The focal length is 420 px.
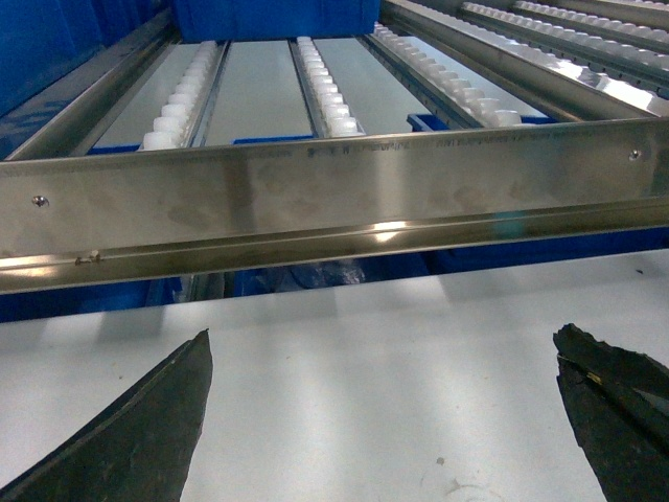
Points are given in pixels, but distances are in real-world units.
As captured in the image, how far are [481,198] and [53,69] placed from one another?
475mm

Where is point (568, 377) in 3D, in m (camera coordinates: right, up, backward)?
(0.051, -0.027, -0.096)

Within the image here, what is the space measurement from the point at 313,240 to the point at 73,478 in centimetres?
26.3

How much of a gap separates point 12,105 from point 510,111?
45.6 centimetres

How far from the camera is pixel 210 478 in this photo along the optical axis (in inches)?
11.23

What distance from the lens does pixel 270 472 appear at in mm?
290

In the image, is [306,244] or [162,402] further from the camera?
[306,244]

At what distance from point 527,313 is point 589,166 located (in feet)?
0.482

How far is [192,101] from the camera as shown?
442 millimetres

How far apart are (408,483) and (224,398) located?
150mm

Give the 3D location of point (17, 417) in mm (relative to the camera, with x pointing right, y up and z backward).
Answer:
(-245, -119, -314)

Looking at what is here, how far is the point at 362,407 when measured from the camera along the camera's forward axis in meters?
0.325

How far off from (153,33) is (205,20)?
0.093m

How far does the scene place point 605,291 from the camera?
413 mm

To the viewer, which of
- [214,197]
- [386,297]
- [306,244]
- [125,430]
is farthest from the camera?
[386,297]

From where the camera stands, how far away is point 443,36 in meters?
0.682

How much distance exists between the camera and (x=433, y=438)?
309 mm

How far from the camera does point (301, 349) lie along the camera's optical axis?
0.360 meters

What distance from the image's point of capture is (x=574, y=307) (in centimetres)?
39.8

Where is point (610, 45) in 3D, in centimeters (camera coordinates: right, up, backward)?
(42.3, 34.0, -66.1)

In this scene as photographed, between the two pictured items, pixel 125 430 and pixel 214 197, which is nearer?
pixel 125 430

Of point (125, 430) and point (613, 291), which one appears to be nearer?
point (125, 430)

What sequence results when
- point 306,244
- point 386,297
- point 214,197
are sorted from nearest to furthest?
1. point 214,197
2. point 306,244
3. point 386,297
